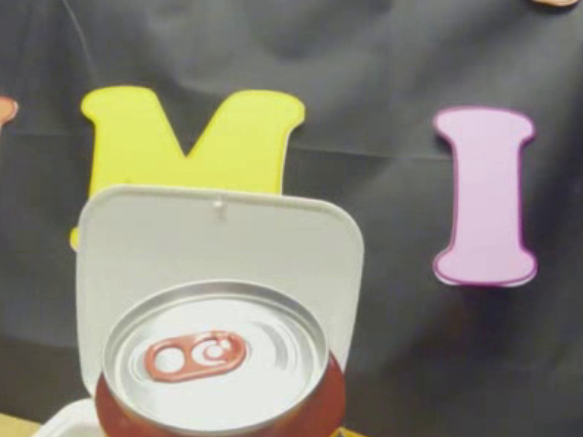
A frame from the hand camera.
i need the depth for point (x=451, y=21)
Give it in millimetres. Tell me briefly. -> From the viewpoint of this photo, point (x=451, y=21) is 702 mm away.
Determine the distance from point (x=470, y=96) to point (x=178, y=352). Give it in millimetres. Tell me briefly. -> Taking depth into account, point (x=470, y=96) and point (x=178, y=352) are 715 mm apart.
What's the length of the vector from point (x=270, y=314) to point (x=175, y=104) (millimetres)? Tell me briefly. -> The direct distance between point (x=270, y=314) and point (x=175, y=104) works out to 652 mm.
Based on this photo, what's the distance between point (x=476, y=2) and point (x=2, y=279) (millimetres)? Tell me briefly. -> The vector from point (x=476, y=2) to point (x=2, y=279) has a length of 983 mm.
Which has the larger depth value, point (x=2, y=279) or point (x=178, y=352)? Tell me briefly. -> Between point (x=2, y=279) and point (x=178, y=352), the object deeper in the scene is point (x=2, y=279).
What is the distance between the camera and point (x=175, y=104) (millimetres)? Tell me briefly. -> The distance from the camera to point (x=175, y=104) is 697 mm.
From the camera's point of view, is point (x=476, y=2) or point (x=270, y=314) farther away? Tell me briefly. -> For point (x=270, y=314) versus point (x=476, y=2), the deeper object is point (x=476, y=2).
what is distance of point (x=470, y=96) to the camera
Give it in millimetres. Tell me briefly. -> Point (x=470, y=96) lies at roughly 690 mm from the camera.
